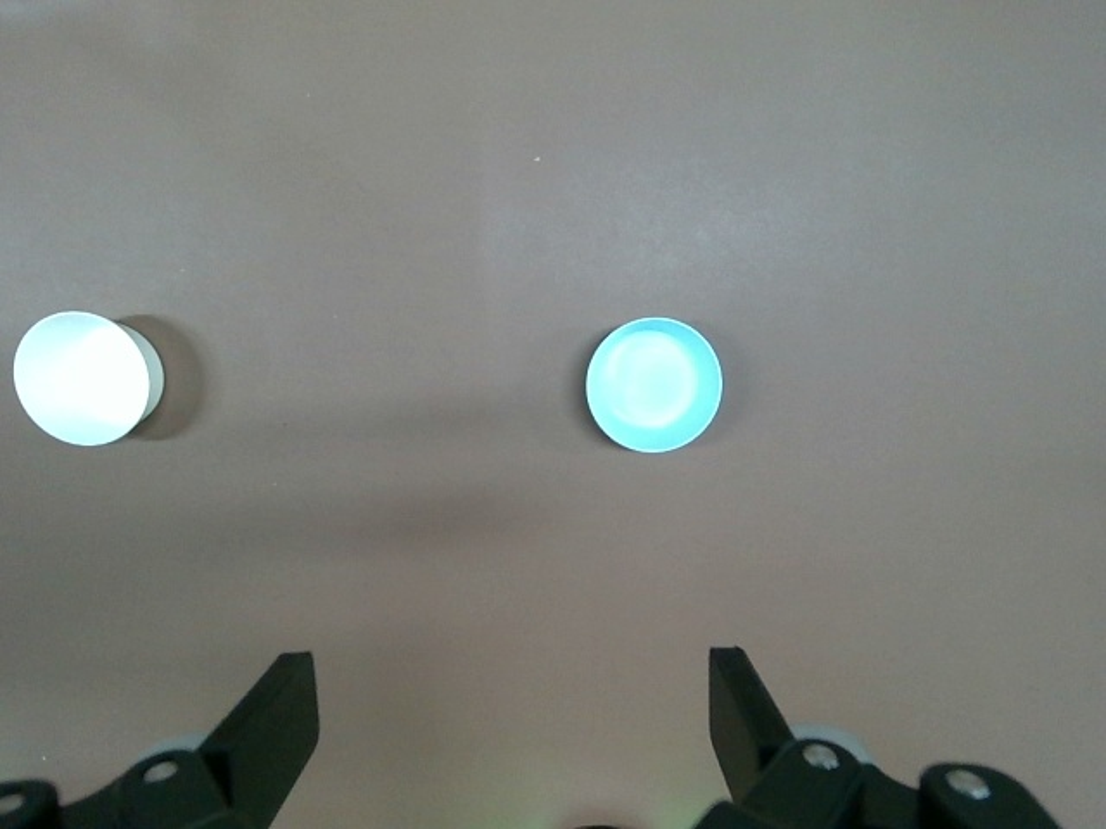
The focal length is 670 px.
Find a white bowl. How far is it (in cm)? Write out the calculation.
Location: (78, 379)
Opposite edges: (66, 442), (107, 318)
Apparent size = sqrt((107 - 66)**2 + (442 - 318)**2) = 131 px
True size ~ 11.7 cm
Depth = focal length * true size / apparent size = 670 * 11.7 / 131 = 59.8 cm
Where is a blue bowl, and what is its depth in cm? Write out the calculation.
Location: (654, 386)
Opposite edges: (584, 386), (723, 386)
Apparent size = 723 - 584 = 139 px
True size ~ 12.5 cm
Depth = focal length * true size / apparent size = 670 * 12.5 / 139 = 60.3 cm
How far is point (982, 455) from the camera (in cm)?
64.7
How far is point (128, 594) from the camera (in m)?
0.68
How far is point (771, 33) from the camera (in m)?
0.59
